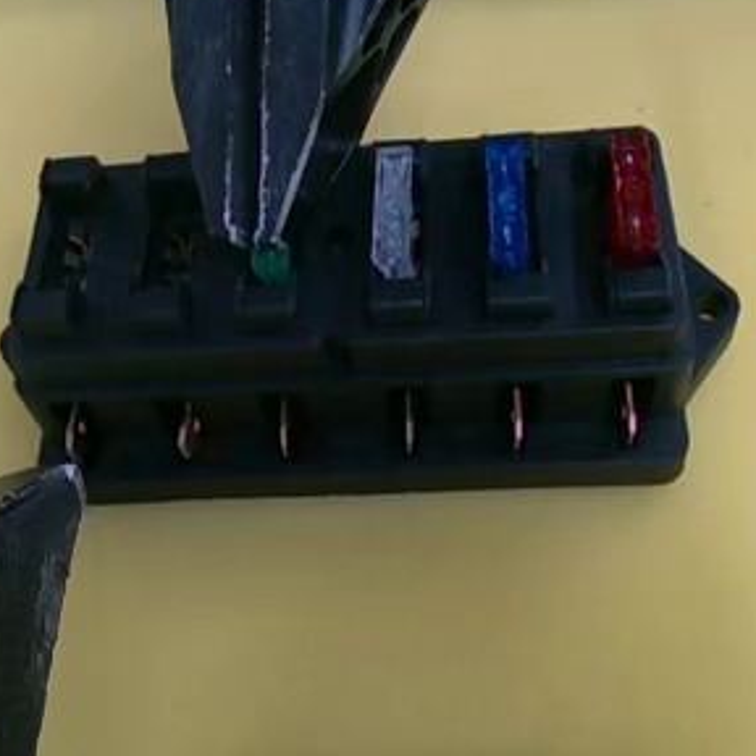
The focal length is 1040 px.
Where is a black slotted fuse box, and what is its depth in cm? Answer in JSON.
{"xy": [486, 316], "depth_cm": 13.3}
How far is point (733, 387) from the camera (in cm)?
15.5
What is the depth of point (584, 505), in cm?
14.8
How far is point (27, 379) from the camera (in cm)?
14.1
